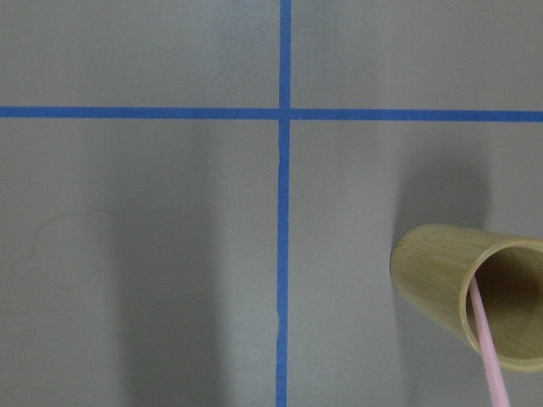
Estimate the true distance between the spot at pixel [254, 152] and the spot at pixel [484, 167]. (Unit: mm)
210
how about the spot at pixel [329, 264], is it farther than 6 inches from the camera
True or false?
True
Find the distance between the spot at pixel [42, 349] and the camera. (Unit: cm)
35.9
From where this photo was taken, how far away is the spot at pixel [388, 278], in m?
0.360
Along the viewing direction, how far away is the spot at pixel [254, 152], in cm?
35.6
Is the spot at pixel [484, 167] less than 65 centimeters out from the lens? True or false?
True
